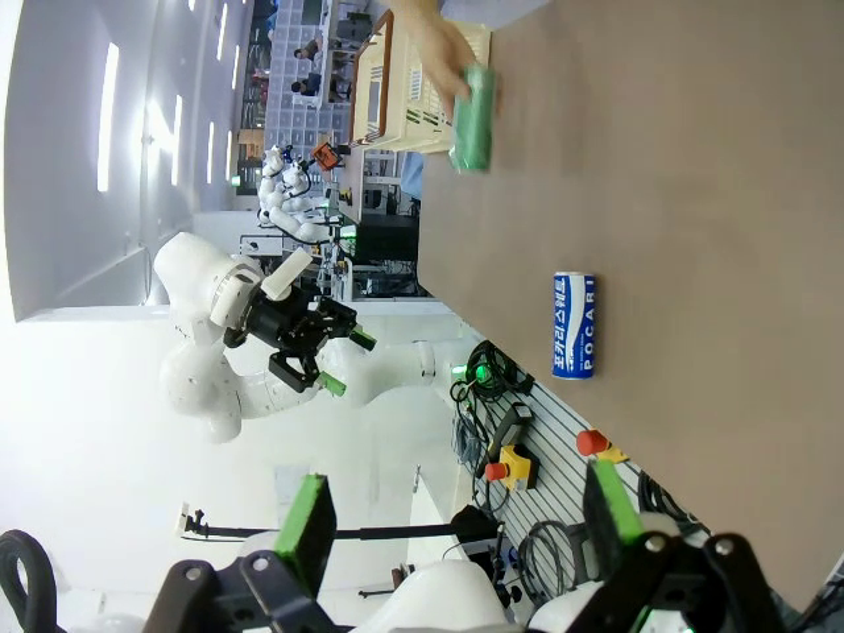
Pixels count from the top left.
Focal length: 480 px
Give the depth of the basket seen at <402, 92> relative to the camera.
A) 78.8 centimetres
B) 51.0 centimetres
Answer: A) 78.8 centimetres
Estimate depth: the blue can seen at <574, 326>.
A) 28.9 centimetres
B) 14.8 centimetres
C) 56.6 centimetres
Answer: C) 56.6 centimetres
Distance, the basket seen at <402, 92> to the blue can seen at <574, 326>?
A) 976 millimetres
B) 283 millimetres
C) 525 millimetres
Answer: C) 525 millimetres
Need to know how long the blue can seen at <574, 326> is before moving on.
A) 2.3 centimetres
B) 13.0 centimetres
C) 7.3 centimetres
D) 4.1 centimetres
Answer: B) 13.0 centimetres
